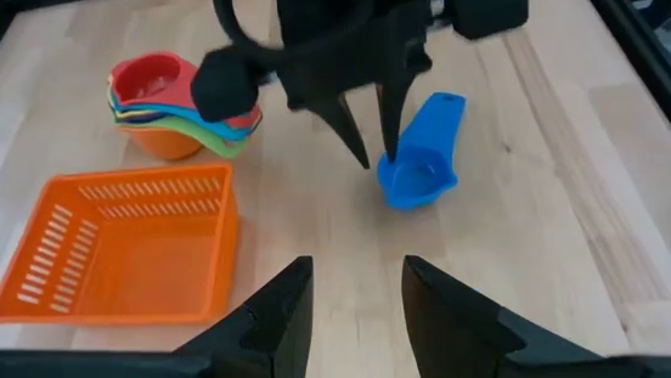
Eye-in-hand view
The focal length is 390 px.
Please verify whether the lens is less than 19 inches from the orange basket near 122,242. True or false?
True
Does the gap between the lens and the spot at pixel 395,65 exceed 3.7 inches? True or false?
True
In this picture, how far from the camera is the spot at pixel 255,220? No need to be exact.
It's roughly 13 inches from the lens.
